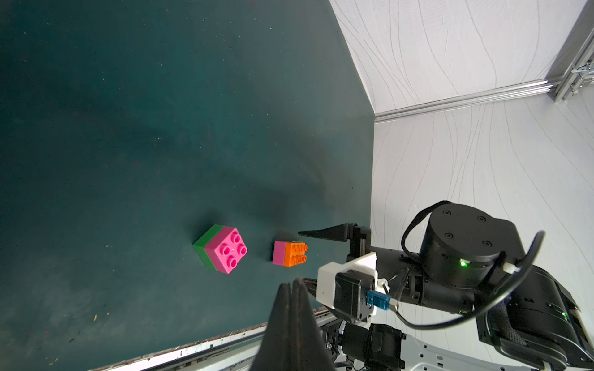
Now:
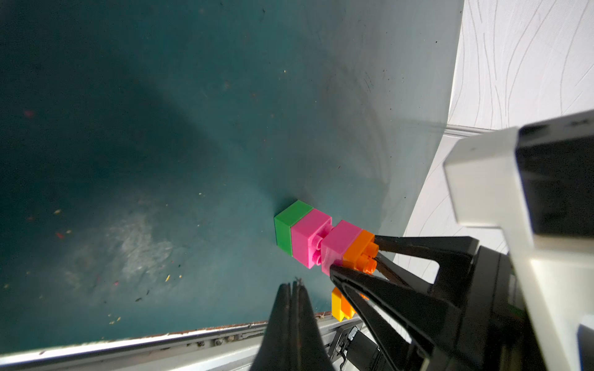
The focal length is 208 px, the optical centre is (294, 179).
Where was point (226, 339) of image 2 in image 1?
[188, 364]
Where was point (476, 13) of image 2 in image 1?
[351, 27]
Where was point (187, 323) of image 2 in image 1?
[128, 352]
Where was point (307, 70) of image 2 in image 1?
[181, 130]
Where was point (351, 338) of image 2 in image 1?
[341, 331]
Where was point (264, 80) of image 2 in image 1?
[140, 150]
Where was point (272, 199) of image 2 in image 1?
[185, 231]
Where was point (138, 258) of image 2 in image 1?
[62, 308]
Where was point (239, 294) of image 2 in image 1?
[179, 317]
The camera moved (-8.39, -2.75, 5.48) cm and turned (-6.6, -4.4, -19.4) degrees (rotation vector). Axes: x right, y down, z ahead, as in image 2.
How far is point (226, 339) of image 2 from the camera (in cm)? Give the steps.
Same point in image 1: (188, 364)
Lens distortion: small, but non-square pixels can throw off triangulation
Estimated depth ≈ 19.2 cm
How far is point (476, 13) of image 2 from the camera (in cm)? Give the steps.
Same point in image 1: (351, 27)
Lens distortion: small, but non-square pixels can throw off triangulation
Estimated depth ≈ 52.0 cm
